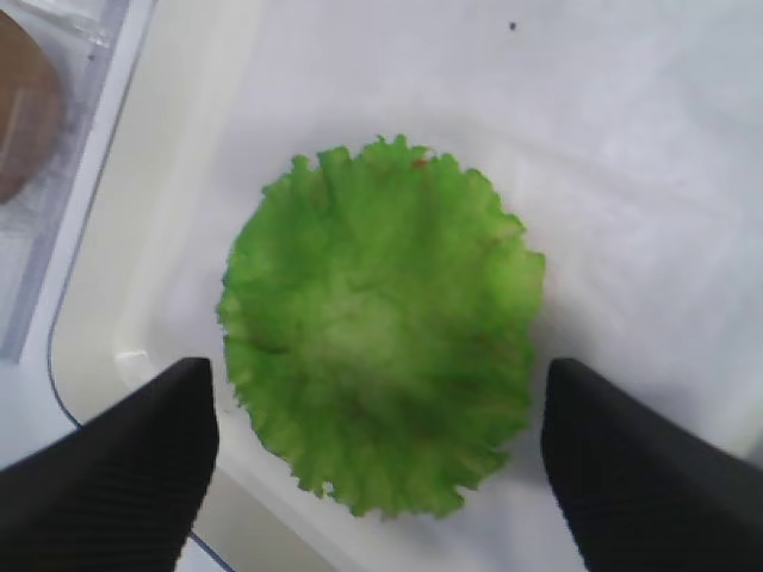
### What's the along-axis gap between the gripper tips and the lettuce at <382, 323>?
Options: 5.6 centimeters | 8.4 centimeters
5.6 centimeters

